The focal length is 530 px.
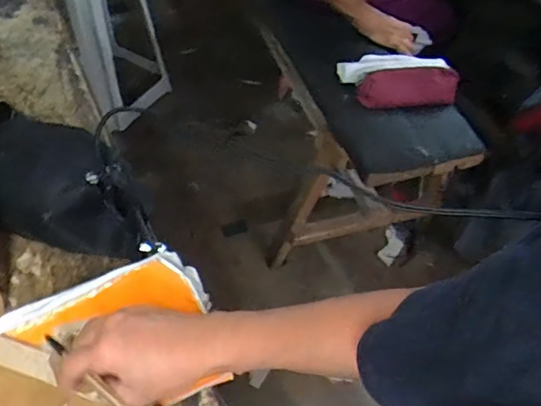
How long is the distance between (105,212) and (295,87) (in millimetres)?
1111

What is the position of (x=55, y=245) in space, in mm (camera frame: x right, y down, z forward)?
(-241, 48, 588)

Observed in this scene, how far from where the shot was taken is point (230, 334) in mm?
410

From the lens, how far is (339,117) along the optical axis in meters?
1.14

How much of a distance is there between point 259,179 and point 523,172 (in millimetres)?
768

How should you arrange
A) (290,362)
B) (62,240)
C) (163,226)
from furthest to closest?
(163,226), (62,240), (290,362)

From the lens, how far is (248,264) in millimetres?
1458

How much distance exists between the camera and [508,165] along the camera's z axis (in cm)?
130.8

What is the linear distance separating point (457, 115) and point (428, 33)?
414mm

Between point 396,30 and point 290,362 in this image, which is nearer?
point 290,362

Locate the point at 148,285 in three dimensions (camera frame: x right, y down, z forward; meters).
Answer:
(-0.117, 0.080, 0.506)

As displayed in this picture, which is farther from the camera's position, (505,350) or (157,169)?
(157,169)

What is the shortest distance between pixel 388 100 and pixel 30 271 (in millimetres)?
800

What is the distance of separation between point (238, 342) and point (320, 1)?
996 millimetres

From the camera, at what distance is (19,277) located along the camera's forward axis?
0.57m

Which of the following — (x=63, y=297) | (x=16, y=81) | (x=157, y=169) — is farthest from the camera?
(x=157, y=169)

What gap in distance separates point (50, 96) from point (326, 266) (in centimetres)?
92.9

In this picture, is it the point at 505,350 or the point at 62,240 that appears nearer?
the point at 505,350

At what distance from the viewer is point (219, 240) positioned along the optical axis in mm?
1453

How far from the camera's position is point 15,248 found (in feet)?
1.99

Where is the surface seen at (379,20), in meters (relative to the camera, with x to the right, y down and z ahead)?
(0.261, -0.436, 1.256)

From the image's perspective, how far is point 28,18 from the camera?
88.2 centimetres

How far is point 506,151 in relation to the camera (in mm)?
1303
